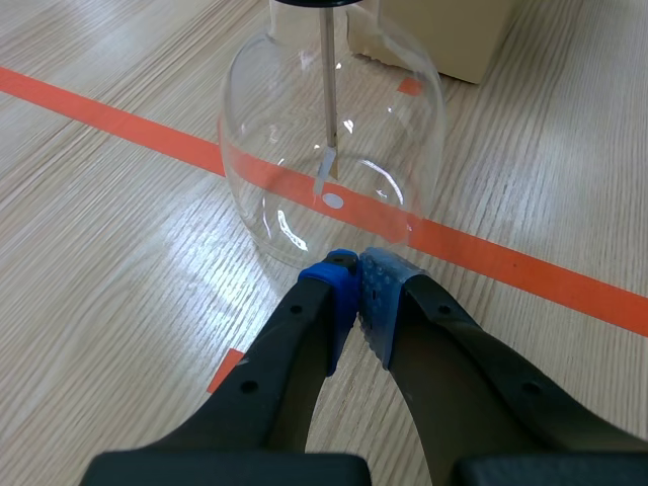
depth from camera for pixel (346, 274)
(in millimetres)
Its depth is about 130 millimetres.
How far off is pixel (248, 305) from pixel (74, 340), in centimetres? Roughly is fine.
8 centimetres or so.
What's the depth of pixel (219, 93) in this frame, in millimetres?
Somewhere near 263 millimetres.
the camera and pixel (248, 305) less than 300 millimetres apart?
yes
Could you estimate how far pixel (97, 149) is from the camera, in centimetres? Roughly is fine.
Roughly 24 centimetres from the viewpoint.
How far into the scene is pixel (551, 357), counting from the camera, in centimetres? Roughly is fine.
That's 17 centimetres.
